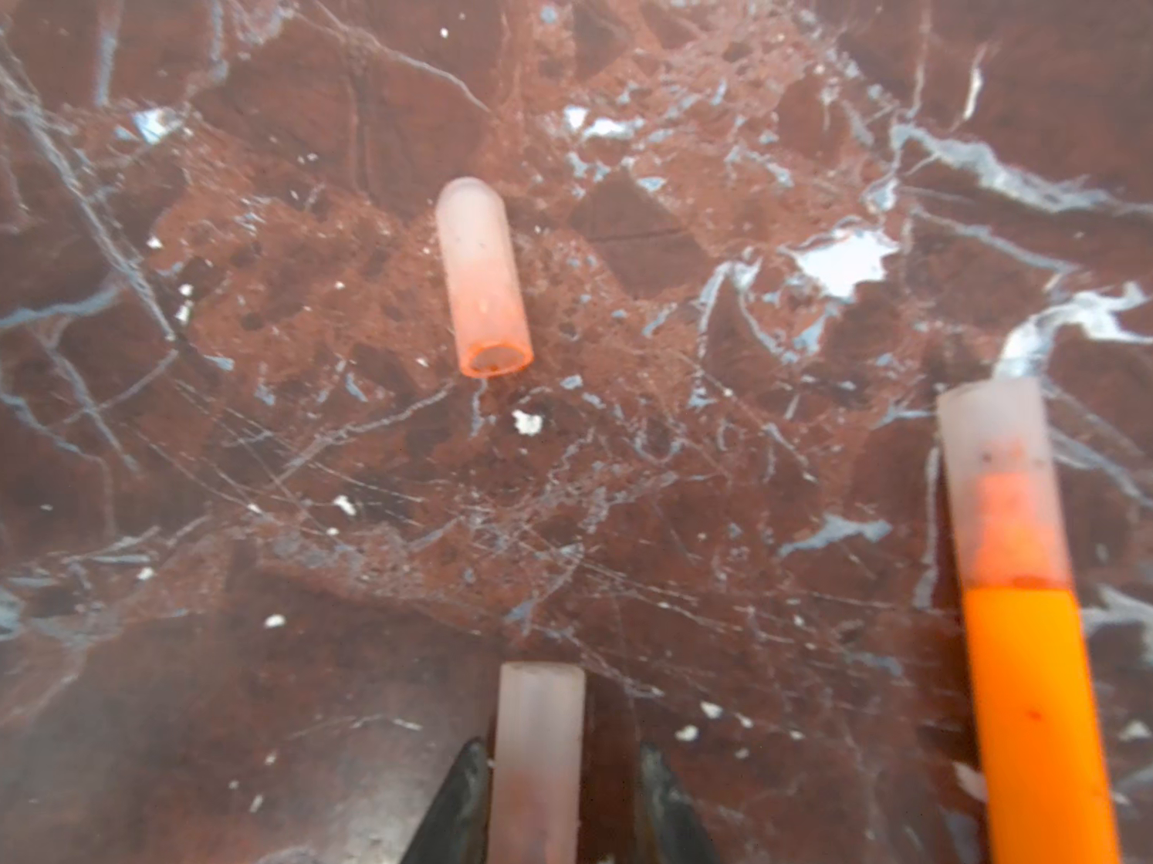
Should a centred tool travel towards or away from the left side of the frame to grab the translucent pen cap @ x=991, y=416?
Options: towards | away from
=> away from
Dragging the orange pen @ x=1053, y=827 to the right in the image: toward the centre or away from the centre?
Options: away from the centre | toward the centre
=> away from the centre
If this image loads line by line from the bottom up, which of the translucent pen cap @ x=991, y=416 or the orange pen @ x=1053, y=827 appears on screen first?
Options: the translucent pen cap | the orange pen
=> the orange pen
